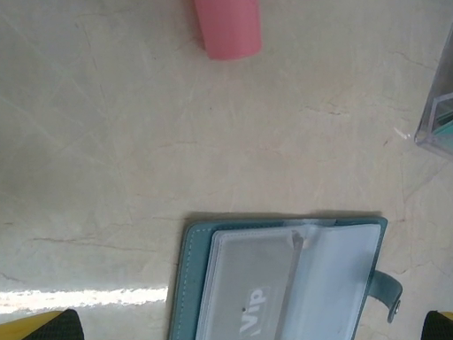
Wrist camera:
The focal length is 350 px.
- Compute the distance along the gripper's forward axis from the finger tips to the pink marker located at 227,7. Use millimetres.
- about 69 millimetres
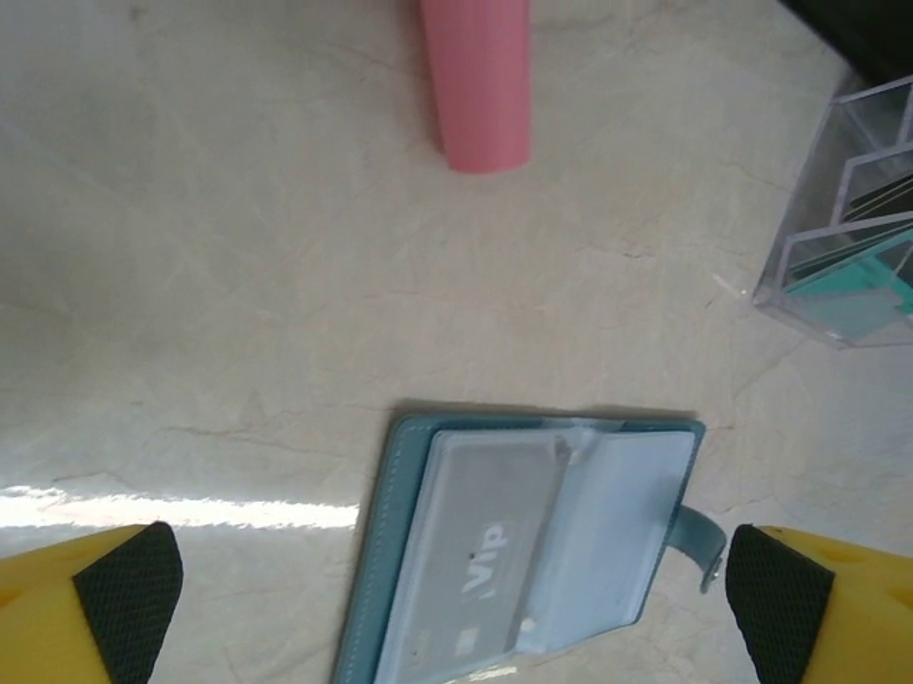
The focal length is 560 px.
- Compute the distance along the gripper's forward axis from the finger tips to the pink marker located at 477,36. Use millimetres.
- about 72 millimetres
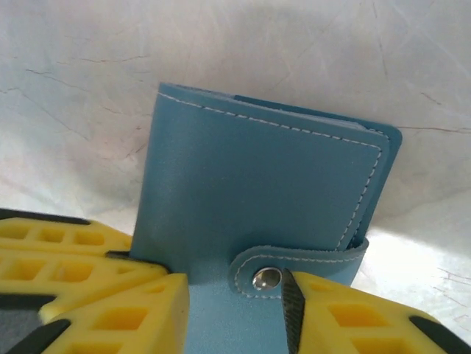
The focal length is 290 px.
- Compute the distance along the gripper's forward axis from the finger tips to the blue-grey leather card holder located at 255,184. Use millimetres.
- about 7 millimetres
